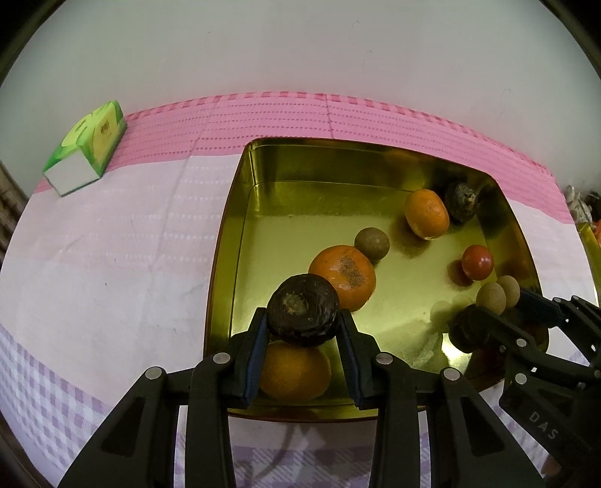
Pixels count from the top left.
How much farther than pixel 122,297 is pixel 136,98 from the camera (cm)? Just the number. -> 11.2
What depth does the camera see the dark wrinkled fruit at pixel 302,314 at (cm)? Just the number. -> 10.5
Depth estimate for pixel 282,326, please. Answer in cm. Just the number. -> 10.4
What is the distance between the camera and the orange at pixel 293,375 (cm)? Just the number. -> 10.0
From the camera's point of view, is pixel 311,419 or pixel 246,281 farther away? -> pixel 246,281
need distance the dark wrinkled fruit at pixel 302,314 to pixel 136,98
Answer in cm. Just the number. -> 43.7
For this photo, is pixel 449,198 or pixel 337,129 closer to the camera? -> pixel 449,198
